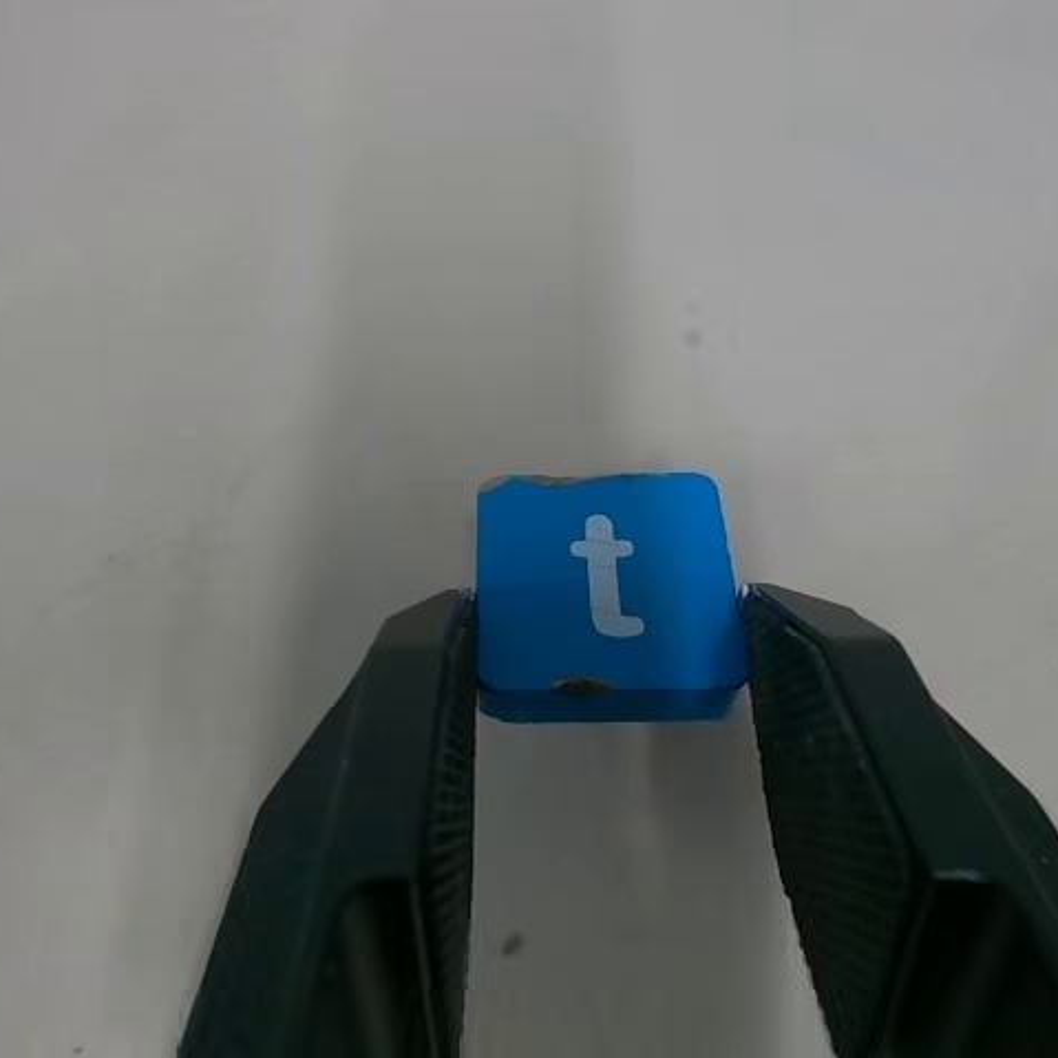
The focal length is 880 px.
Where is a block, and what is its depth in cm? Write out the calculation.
Pixel: (608, 590)
Opposite edges: (478, 601), (736, 594)
Apparent size = sqrt((736 - 478)**2 + (601 - 594)**2) = 258 px
True size ~ 2.9 cm
Distance from the camera = focal length * true size / apparent size = 880 * 2.9 / 258 = 9.9 cm
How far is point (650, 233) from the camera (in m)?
0.16
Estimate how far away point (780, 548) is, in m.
0.13
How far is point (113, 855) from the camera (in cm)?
11.6
